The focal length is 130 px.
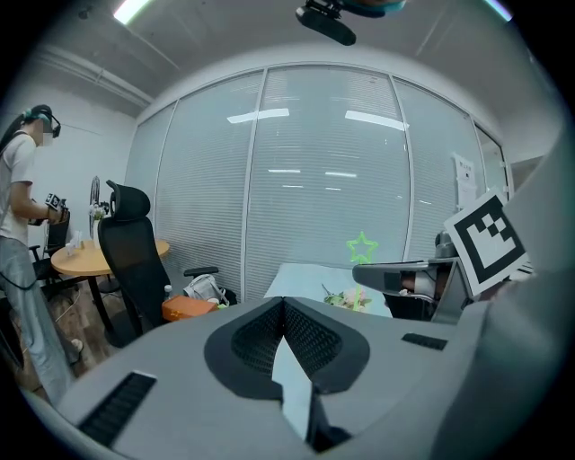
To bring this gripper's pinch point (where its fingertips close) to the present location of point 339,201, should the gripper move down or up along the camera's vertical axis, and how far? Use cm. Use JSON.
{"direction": "up", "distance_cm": 23.1}

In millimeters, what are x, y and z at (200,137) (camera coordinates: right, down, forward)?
(-759, -820, 957)

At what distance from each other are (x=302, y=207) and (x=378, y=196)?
506mm

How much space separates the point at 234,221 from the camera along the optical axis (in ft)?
3.068

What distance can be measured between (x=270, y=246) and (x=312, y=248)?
27.3cm

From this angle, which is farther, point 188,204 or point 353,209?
point 188,204

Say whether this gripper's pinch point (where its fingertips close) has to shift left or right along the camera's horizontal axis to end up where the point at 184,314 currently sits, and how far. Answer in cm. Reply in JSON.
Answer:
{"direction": "left", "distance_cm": 43.9}

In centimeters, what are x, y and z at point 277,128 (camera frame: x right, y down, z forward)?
(-6.5, -72.5, 84.3)

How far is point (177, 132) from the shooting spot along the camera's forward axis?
101.1 centimetres

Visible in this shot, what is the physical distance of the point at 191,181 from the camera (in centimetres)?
99.3

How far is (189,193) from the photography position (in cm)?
100.4

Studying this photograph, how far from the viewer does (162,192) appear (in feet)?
3.536

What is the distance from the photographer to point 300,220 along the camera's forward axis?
86.1cm

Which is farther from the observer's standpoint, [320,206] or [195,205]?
[195,205]

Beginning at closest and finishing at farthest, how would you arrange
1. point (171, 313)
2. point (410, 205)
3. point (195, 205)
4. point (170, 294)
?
point (171, 313)
point (170, 294)
point (410, 205)
point (195, 205)

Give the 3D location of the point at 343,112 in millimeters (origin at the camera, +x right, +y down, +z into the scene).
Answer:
(411, -842, 754)

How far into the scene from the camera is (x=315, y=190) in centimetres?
83.2

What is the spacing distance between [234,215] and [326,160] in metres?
0.733

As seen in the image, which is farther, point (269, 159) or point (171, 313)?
point (269, 159)

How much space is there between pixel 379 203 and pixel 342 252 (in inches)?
15.62

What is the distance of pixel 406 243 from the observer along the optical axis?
74.4cm

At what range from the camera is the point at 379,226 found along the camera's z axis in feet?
2.549

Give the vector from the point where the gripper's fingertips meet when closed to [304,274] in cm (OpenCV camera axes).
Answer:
(8.7, 18.5, 59.4)

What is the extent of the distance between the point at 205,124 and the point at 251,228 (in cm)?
107.1

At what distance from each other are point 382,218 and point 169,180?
1.833 metres

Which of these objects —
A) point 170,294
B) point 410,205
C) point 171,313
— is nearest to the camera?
point 171,313

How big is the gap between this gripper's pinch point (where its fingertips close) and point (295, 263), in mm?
777
